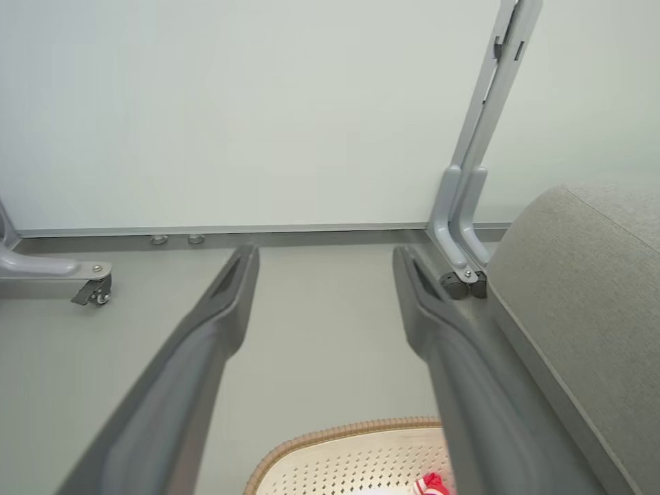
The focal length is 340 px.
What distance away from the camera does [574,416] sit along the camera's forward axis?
0.480 meters

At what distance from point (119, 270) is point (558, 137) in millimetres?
1035

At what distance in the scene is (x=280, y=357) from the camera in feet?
1.987

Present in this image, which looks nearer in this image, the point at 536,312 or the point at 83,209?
the point at 536,312

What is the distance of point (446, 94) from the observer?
2.201ft

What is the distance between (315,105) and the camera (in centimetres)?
63.2

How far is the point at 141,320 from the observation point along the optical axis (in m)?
0.631

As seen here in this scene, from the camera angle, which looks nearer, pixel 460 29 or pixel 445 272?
pixel 460 29

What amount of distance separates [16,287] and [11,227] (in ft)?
0.427

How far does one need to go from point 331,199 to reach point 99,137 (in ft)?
1.546

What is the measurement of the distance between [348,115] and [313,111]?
0.071 m

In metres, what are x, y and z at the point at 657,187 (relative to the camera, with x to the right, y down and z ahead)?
(0.485, -0.089, 0.496)

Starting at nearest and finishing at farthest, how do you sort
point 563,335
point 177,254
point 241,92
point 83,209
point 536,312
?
point 563,335 → point 536,312 → point 241,92 → point 83,209 → point 177,254

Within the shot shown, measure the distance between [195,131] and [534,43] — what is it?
66.8 centimetres

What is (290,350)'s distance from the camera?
0.619 m

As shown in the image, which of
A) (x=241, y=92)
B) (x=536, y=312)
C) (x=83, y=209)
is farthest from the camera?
(x=83, y=209)

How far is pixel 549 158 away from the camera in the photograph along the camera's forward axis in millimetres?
808

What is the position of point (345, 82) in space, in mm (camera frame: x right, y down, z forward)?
(29, -306, 618)

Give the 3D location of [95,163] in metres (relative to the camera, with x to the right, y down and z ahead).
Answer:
(-0.447, -0.161, 0.613)

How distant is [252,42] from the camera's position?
54.6cm

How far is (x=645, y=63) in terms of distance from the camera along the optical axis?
27.55 inches

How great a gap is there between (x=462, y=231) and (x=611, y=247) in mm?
405

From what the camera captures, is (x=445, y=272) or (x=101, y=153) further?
(x=445, y=272)
